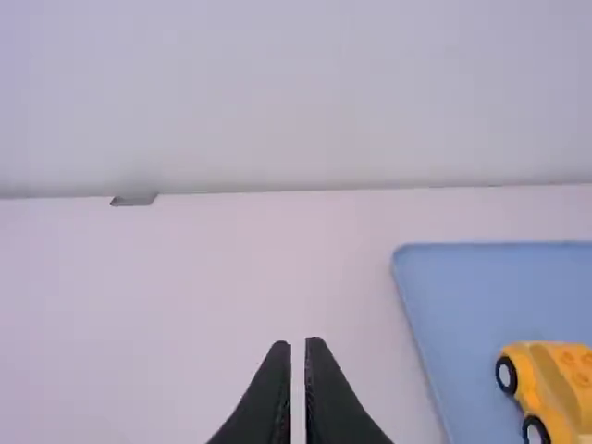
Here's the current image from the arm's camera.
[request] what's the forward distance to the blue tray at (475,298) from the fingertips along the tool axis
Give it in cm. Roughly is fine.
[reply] 24 cm
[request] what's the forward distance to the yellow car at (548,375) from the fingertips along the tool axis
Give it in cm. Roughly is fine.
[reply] 11 cm
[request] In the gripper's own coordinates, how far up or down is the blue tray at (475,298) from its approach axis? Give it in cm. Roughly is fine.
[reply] 16 cm down
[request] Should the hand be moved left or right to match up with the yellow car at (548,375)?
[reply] right
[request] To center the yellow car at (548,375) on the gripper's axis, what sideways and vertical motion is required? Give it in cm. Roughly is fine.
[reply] 18 cm to the right, 13 cm down
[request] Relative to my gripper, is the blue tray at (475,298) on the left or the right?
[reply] right
